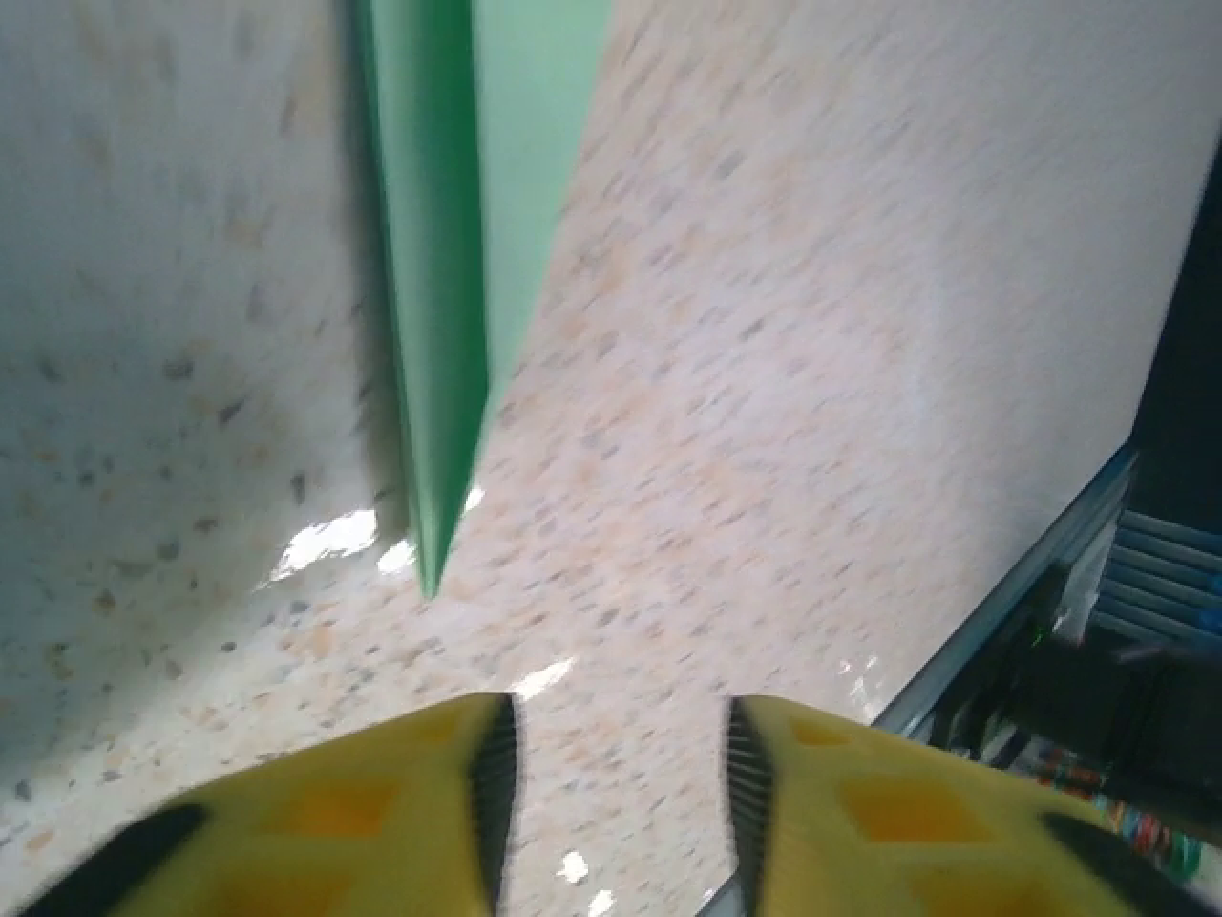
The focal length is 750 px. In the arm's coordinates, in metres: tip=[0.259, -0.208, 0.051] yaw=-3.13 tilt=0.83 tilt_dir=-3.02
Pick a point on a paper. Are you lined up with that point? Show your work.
Paper: pixel (449, 230)
Where the gripper would land, going straight down: (426, 598)
Error right in the image ≈ 0.009 m
Error up in the image ≈ 0.057 m
Image right, in the arm's axes = (cos(yaw), sin(yaw)) = (cos(-3.13), sin(-3.13)) = (-1.000, -0.012)
Image up, in the arm's axes = (-sin(yaw), cos(yaw)) = (0.012, -1.000)
Move = error right × image right + error up × image up = 0.009 × (-1.000, -0.012) + 0.057 × (0.012, -1.000) = (-0.008, -0.057) m
Target = tip + move = (0.259, -0.208) + (-0.008, -0.057) = (0.251, -0.265) m
Distance to move = √((-0.008)² + (-0.057)²) = 0.058 m
Lined up (within 0.02 m)? 0.058 ≥ 0.02, so no
